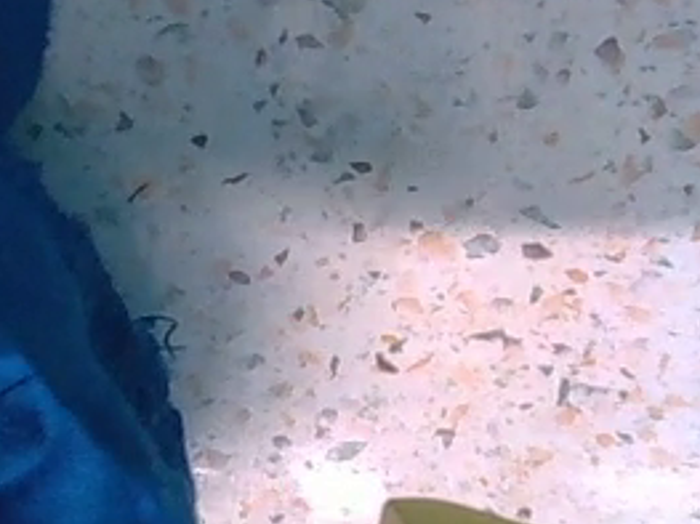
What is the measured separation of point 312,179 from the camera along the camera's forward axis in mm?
122

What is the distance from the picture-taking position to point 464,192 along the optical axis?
0.126 metres

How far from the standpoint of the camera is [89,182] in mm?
117

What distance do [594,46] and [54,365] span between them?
0.070 m

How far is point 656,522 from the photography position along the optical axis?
0.478 ft

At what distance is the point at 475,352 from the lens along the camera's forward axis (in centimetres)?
13.3

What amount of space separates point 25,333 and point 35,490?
1.36 inches

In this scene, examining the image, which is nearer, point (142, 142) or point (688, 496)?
point (142, 142)

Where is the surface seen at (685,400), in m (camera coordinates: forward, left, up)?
(0.140, -0.041, -0.017)

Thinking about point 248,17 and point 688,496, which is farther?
point 688,496

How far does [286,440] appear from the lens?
5.23 inches

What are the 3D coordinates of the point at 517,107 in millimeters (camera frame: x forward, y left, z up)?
(123, -19, 18)

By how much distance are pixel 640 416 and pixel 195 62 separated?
7.1 cm

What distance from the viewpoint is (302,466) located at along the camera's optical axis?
134mm

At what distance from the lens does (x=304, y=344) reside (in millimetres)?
129

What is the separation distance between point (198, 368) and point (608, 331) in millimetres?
50

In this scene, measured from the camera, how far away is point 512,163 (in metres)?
0.125

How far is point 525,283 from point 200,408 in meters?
0.042

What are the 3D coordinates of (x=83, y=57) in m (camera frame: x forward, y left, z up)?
(0.112, 0.029, 0.023)

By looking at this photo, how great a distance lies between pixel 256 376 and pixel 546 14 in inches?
2.13

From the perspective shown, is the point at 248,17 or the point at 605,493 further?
the point at 605,493
